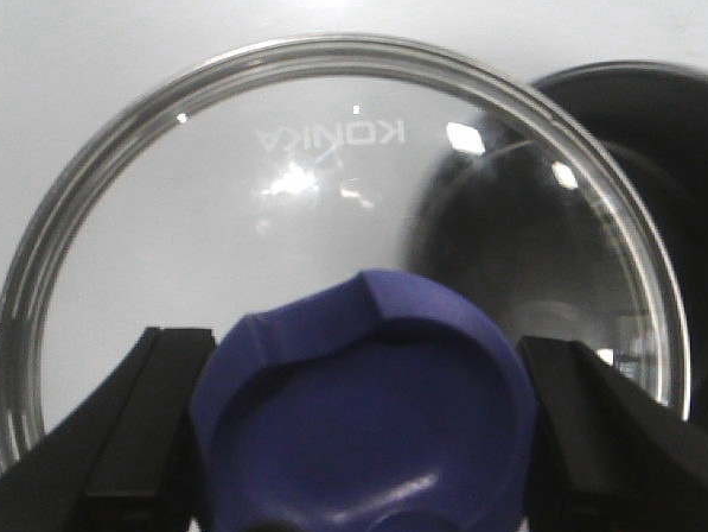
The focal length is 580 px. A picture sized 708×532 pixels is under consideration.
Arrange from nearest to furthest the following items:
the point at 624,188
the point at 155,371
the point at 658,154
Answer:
the point at 155,371 < the point at 624,188 < the point at 658,154

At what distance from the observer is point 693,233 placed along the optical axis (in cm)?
28.7

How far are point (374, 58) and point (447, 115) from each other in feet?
0.10

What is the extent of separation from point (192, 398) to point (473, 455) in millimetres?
43

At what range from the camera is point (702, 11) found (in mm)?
287

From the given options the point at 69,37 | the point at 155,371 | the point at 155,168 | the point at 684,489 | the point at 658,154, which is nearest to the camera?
the point at 684,489

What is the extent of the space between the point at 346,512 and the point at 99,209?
153mm

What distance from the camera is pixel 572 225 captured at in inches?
6.81

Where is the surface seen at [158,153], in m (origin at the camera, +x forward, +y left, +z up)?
(0.195, 0.065, 0.038)

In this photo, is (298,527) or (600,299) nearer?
(298,527)

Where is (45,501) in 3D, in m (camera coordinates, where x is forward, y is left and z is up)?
(0.072, 0.037, -0.028)

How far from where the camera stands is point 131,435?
83mm

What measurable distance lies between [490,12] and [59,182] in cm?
23.1

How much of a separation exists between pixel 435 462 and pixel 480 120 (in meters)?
0.11

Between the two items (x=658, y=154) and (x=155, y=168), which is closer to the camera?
(x=155, y=168)

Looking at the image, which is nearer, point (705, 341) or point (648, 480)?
point (648, 480)

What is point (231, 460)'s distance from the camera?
0.282 feet

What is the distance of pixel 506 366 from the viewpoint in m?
0.09

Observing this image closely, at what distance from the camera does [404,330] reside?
8.5cm

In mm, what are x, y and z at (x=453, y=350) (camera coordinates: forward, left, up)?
(87, -15, -13)

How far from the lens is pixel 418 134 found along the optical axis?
0.604 ft

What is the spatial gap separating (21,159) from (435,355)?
0.986 feet

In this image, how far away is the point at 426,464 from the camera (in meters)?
0.09
